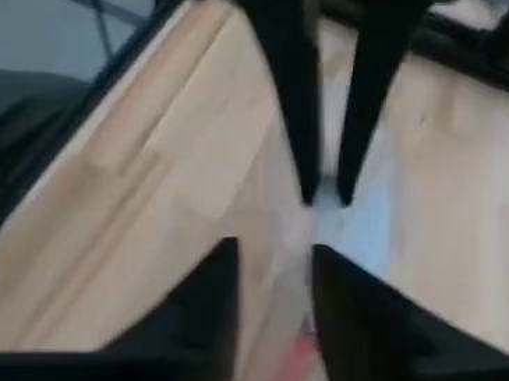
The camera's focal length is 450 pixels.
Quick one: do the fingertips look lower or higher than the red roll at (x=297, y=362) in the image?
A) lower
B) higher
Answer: B
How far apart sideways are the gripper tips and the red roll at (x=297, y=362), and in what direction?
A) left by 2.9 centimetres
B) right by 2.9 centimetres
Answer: B
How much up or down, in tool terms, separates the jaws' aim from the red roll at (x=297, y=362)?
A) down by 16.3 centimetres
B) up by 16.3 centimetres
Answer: A
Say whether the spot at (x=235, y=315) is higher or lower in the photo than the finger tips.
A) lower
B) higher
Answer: A
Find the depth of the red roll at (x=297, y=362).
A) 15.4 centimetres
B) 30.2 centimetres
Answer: B
